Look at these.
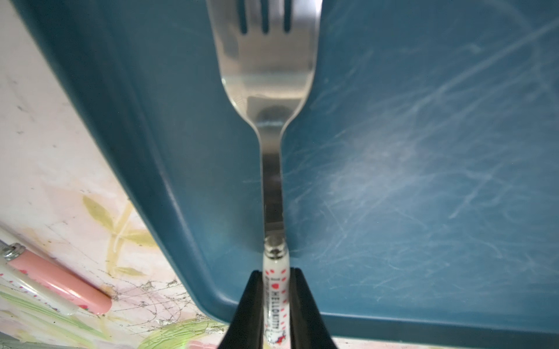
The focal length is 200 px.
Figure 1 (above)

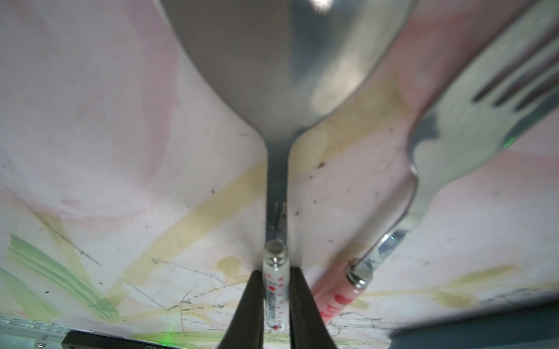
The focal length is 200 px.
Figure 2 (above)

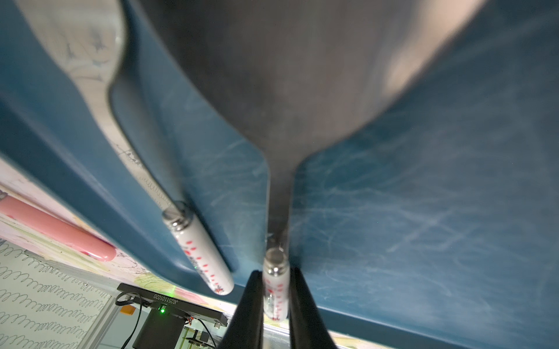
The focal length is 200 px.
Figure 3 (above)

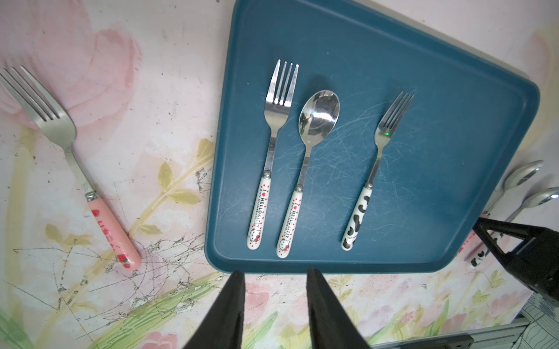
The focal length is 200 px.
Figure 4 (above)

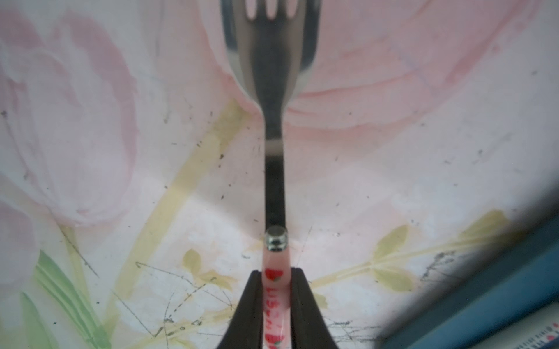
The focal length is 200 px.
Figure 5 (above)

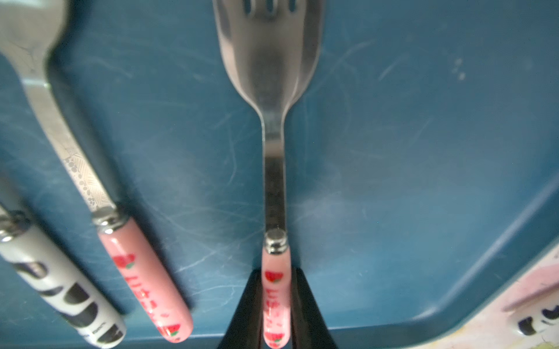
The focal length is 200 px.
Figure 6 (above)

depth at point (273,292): 78 millimetres.
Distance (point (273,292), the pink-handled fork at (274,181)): 45 millimetres.
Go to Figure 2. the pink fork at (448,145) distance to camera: 44 millimetres.
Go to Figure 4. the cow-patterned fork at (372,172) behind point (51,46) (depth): 85 millimetres.
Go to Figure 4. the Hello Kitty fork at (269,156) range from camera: 192 millimetres.
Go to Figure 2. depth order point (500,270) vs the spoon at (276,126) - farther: Point (500,270).
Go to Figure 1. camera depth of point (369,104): 56 millimetres.
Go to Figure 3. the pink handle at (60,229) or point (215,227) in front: Point (215,227).
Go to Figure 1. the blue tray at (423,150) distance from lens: 62 millimetres.
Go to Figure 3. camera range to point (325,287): 102 millimetres.
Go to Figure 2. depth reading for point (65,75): 39 millimetres.
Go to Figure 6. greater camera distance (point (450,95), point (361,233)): Point (361,233).
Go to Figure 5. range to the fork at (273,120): 82 millimetres.
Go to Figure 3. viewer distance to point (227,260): 105 millimetres.
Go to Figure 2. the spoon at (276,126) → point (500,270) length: 109 millimetres.
